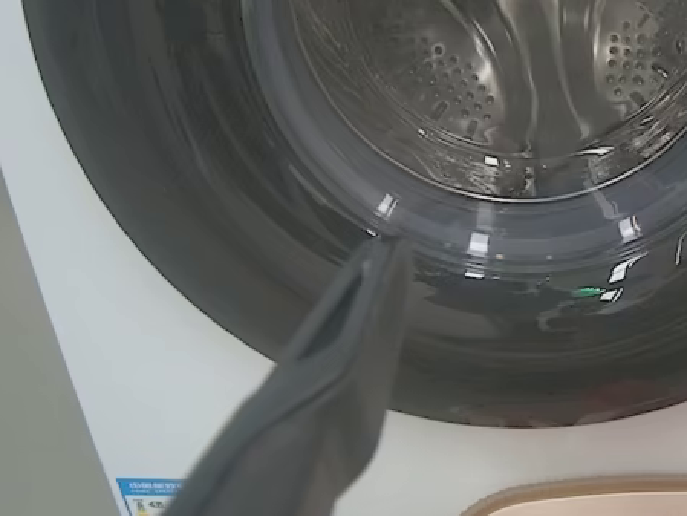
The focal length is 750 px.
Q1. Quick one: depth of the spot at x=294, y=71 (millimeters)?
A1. 461 mm.

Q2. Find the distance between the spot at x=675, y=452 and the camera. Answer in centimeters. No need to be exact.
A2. 53 cm.

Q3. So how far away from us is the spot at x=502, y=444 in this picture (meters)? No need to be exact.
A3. 0.55 m.

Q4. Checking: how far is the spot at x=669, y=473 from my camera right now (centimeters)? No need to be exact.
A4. 54 cm.

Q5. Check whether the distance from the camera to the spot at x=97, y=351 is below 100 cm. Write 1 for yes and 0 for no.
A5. 1

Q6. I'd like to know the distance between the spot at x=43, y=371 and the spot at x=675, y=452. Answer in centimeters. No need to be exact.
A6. 74 cm.

